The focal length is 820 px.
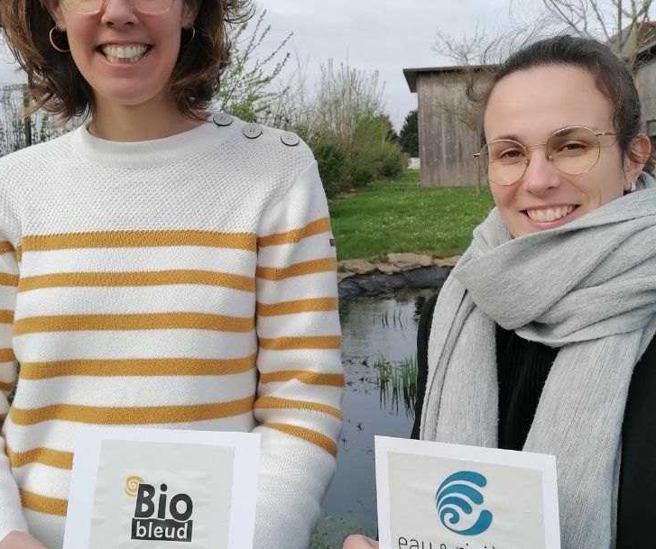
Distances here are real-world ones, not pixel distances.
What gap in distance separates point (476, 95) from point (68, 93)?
967 millimetres

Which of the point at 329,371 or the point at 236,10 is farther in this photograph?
the point at 236,10

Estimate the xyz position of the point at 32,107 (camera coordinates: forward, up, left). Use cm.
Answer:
(198, 40, 70)

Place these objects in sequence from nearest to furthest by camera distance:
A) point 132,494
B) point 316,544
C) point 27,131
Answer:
1. point 132,494
2. point 316,544
3. point 27,131

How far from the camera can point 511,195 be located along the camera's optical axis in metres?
1.73

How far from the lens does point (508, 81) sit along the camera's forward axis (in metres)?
1.76

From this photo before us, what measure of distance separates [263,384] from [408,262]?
8600 millimetres

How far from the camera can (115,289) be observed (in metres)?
1.66

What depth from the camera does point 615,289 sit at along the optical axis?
157 cm

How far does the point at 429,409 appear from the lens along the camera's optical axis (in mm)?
1830

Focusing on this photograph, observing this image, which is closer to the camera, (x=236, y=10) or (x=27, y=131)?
(x=236, y=10)

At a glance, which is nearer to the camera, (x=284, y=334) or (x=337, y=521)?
(x=284, y=334)

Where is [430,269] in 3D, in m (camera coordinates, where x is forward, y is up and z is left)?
(10.02, 0.07, -1.26)

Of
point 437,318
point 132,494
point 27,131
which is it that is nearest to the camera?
point 132,494

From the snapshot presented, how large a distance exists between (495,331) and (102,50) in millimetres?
1025

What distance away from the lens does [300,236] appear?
169cm

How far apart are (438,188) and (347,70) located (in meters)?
5.29

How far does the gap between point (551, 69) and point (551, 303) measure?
0.50 m

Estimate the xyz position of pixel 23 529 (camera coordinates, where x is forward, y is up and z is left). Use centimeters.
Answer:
(160, -48, 58)

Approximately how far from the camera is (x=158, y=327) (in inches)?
64.4

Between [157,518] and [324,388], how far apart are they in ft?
1.33

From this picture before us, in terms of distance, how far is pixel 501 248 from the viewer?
5.60ft

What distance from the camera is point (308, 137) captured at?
17.2m
